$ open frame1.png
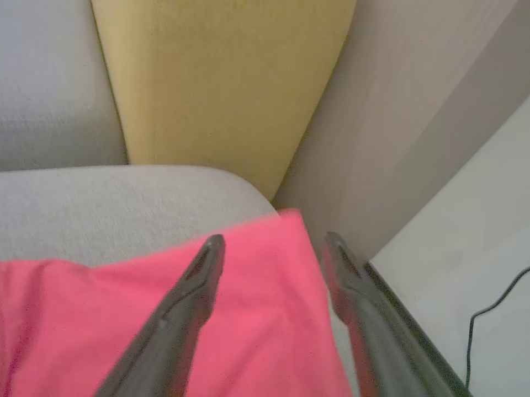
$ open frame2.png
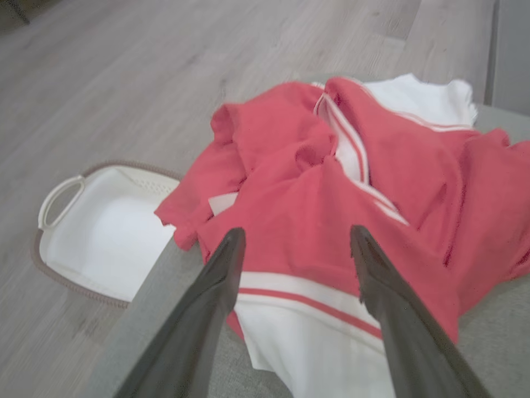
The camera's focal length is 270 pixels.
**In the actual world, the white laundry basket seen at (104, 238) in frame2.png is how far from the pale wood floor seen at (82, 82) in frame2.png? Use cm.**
Somewhere around 74 centimetres.

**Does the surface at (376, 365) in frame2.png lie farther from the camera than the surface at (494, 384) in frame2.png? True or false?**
False

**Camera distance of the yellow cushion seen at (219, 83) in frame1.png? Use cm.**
38 centimetres or so.

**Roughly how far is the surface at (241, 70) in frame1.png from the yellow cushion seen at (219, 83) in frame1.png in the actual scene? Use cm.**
Straight line: 3 centimetres.

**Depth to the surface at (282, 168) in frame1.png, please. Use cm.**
Its depth is about 55 centimetres.

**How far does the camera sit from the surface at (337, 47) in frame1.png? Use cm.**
It's roughly 42 centimetres from the lens.

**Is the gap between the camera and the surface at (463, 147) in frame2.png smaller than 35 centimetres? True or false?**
True

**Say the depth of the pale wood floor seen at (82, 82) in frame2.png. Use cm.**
Estimated at 102 centimetres.

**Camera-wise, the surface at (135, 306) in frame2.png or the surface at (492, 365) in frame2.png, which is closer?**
The surface at (492, 365) in frame2.png is the nearer one.

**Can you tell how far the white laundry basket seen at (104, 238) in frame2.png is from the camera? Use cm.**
About 57 centimetres.

